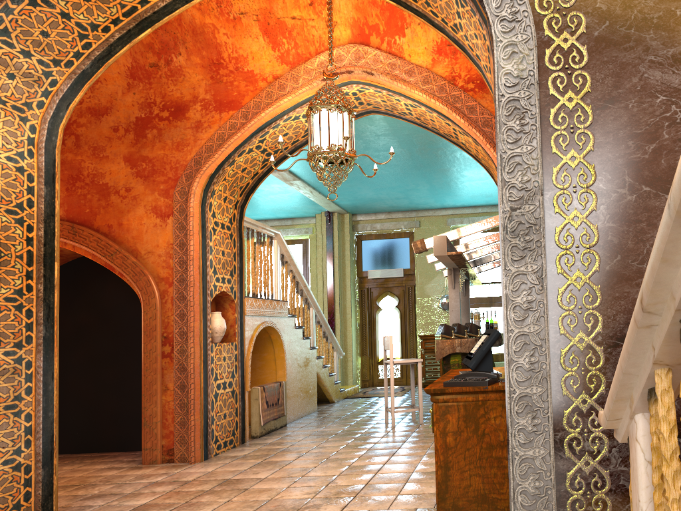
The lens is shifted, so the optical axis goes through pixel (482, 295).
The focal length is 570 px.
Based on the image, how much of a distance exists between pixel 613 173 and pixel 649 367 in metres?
1.74

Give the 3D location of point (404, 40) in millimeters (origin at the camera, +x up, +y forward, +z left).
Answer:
(2905, 6451, 875)

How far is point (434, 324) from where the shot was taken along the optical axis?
14255 millimetres

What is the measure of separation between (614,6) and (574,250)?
142 cm

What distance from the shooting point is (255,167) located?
24.4 feet

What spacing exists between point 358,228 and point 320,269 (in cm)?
139

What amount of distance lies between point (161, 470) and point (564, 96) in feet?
19.0

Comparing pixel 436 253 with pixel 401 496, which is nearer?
pixel 401 496

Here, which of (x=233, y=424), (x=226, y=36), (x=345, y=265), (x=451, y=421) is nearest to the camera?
(x=451, y=421)

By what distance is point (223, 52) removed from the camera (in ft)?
21.5

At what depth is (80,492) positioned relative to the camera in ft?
17.8

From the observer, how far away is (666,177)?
319 centimetres

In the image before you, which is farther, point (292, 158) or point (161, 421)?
point (292, 158)

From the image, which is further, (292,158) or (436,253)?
(292,158)

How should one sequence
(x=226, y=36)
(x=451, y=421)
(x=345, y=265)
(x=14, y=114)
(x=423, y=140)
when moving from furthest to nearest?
1. (x=345, y=265)
2. (x=423, y=140)
3. (x=226, y=36)
4. (x=14, y=114)
5. (x=451, y=421)

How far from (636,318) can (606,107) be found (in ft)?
6.54

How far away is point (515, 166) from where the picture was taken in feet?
10.3

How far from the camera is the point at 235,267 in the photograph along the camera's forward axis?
7519mm

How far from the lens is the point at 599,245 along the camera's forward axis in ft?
10.5

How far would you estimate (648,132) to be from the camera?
3.21 meters

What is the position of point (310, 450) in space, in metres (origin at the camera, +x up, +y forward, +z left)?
(-1.86, 6.83, 1.97)

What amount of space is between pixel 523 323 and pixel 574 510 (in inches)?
42.1

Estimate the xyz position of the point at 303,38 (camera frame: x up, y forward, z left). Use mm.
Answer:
(2941, 6465, 2031)
